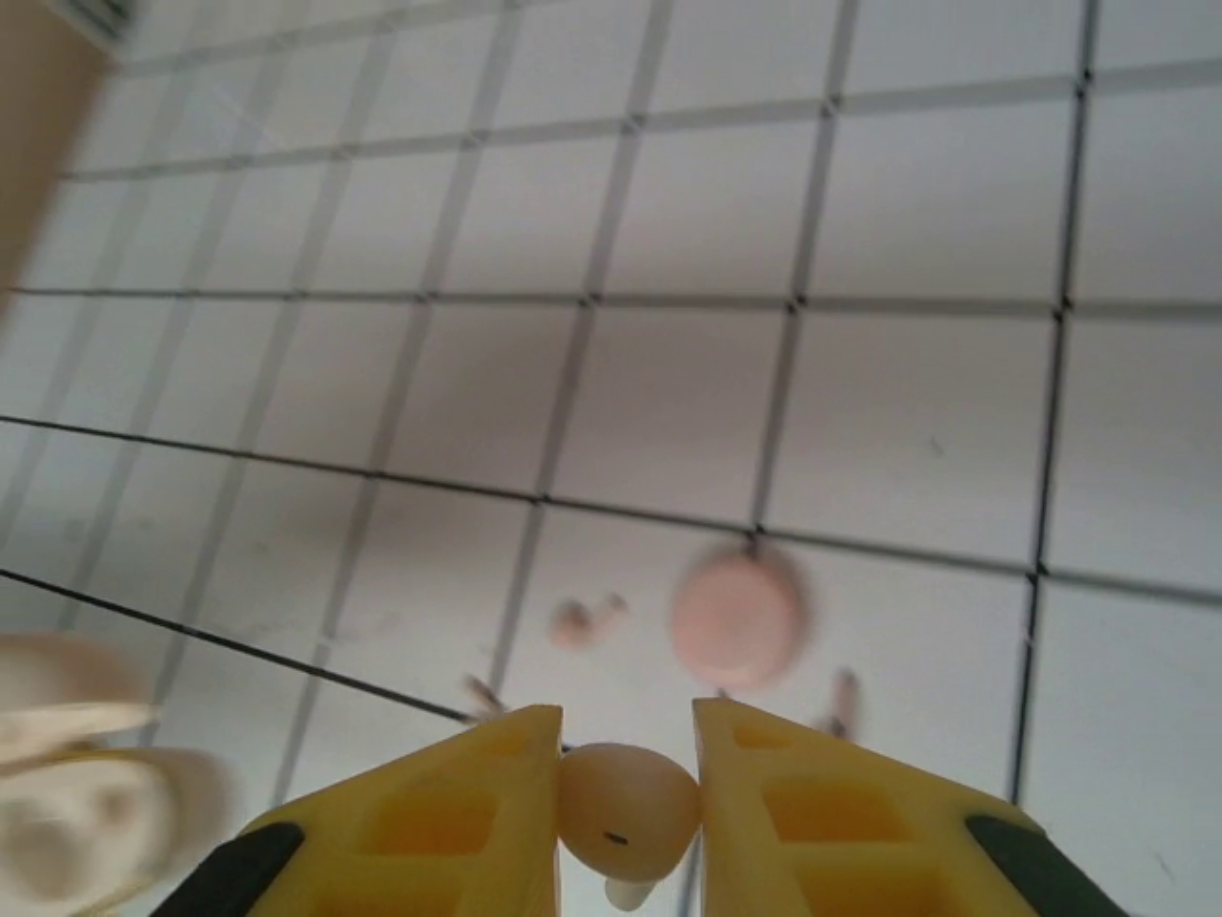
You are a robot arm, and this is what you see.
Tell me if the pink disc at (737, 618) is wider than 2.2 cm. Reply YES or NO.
YES.

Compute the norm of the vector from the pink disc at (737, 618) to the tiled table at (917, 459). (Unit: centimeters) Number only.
9.1

